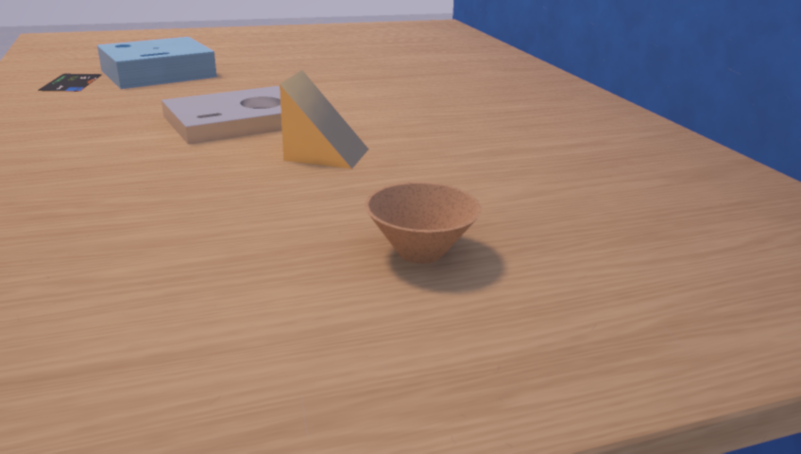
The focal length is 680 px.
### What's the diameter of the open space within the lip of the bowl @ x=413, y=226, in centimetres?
8.1

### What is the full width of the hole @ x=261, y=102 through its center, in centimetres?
4.9

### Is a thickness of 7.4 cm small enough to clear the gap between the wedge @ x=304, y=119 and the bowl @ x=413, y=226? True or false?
true

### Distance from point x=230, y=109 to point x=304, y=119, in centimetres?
14.8

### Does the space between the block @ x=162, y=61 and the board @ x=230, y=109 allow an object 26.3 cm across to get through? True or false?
false

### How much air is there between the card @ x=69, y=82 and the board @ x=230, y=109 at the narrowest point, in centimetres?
16.5

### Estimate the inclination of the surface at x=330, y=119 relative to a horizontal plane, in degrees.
47

